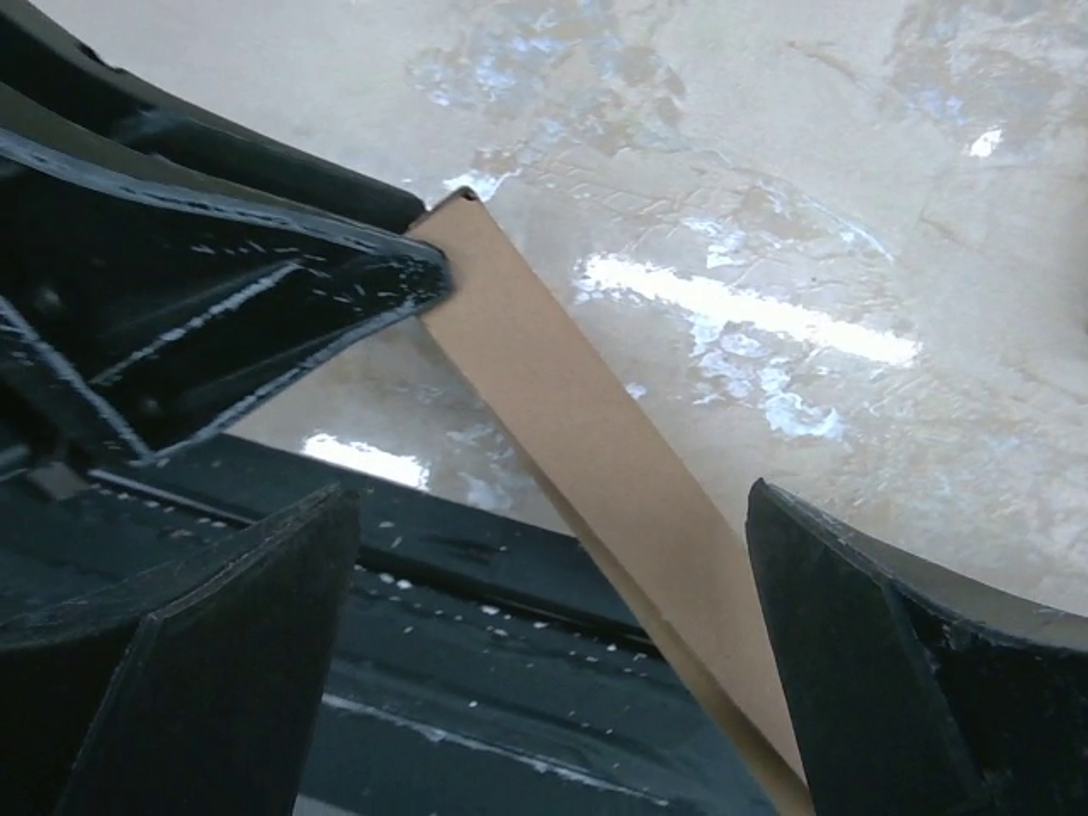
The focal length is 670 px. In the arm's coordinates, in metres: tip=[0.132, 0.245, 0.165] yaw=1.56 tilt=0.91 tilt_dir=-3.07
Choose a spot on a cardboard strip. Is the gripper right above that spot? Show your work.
Cardboard strip: pixel (651, 527)
Going straight down, the gripper lands at: (556, 494)
Offset right in the picture ≈ 0.023 m
Offset up in the picture ≈ -0.008 m
Picture right, in the arm's axes = (cos(yaw), sin(yaw)) = (cos(1.56), sin(1.56)) = (0.011, 1.000)
Picture up, in the arm's axes = (-sin(yaw), cos(yaw)) = (-1.000, 0.011)
Move = offset right × picture right + offset up × picture up = 0.023 × (0.011, 1.000) + (-0.008) × (-1.000, 0.011) = (0.008, 0.023) m
Target = tip + move = (0.132, 0.245) + (0.008, 0.023) = (0.140, 0.268) m
Distance to move = √(0.008² + 0.023²) = 0.024 m
Lined up (within 0.02 m)? 0.024 ≥ 0.02, so no
